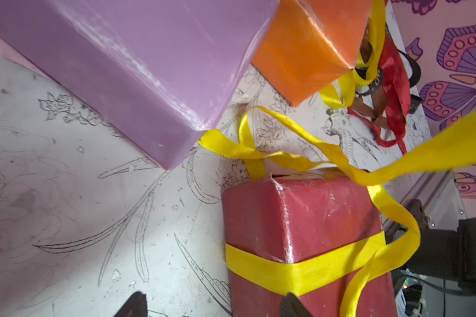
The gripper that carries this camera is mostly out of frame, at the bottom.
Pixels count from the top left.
Operator: How far away is the yellow ribbon at pixel column 299, row 276 from the hand's fingertips? In centimeters, please.
Robot: It measures 8.2cm.
